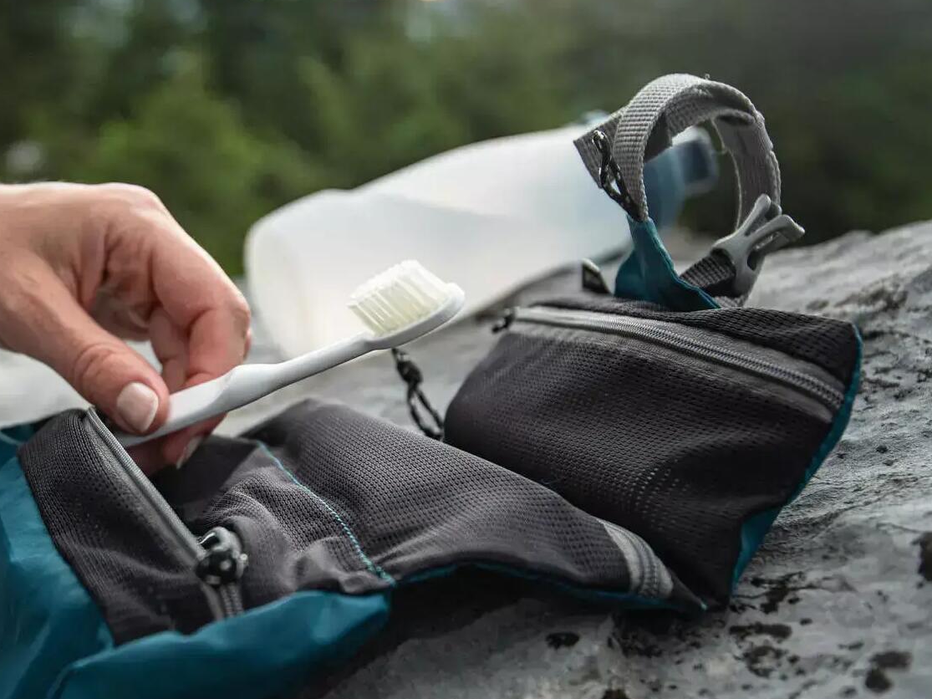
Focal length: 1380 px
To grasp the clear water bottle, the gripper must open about 3.3 inches.
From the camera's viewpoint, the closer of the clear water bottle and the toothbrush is the toothbrush.
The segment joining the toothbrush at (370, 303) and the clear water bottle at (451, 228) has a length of 11.1 inches.
